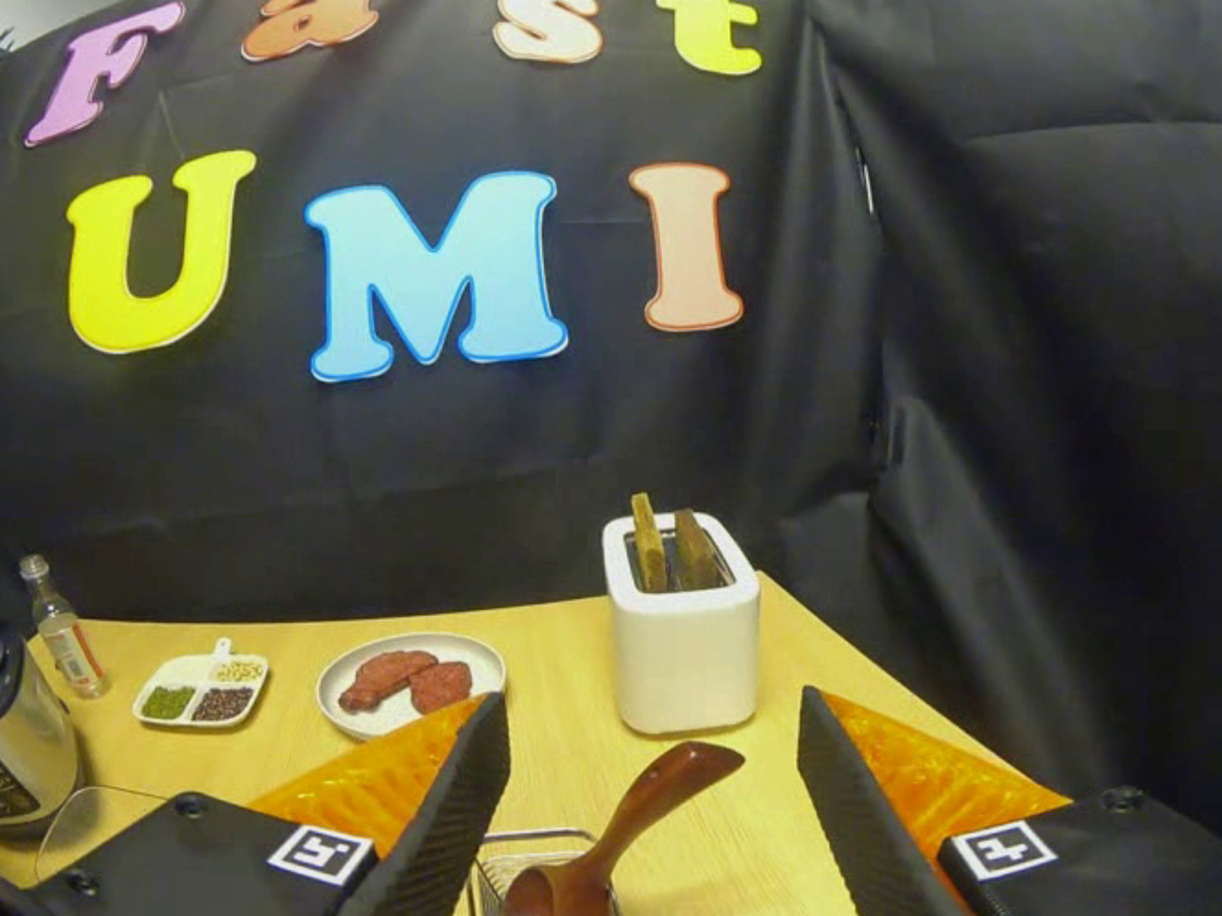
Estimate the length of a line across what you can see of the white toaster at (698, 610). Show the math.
Physical span: about 11.4 cm
Endpoints: (612, 619), (760, 605)
Span in pixels = sqrt((760 - 612)^2 + (619 - 605)^2) = 149 px
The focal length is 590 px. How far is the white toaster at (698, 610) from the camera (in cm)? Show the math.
Distance from the camera = focal length * physical span / span in pixels = 590 * 11.4 / 149 = 45.1 cm
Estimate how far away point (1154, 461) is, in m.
0.529
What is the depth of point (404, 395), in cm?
75.9
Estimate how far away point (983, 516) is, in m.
0.775
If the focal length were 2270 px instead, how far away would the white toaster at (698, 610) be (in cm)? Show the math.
Distance from the camera = focal length * physical span / span in pixels = 2270 * 11.4 / 149 = 173.7 cm
